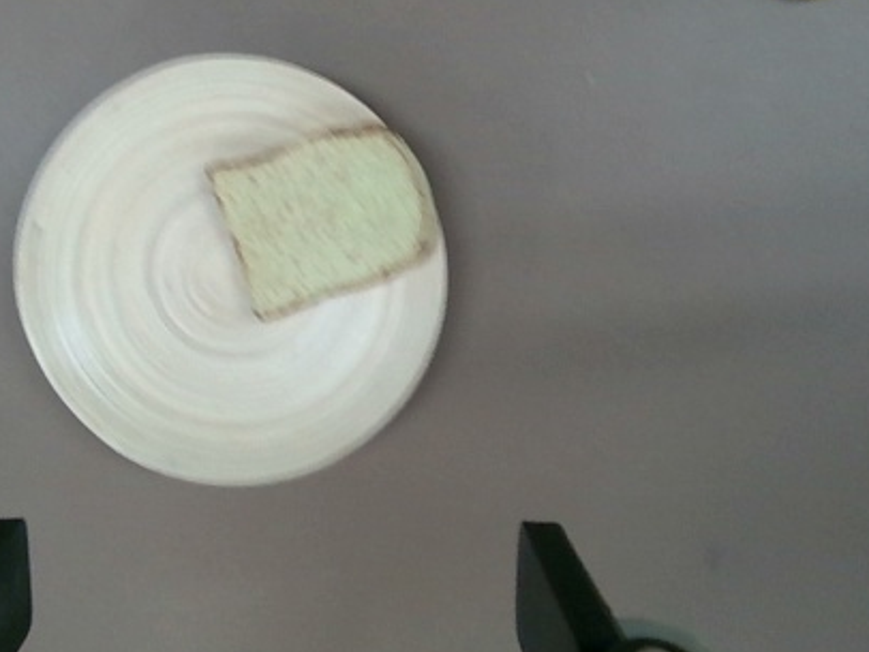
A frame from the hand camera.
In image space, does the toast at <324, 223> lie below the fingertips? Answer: no
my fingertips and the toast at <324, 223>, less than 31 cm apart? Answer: no
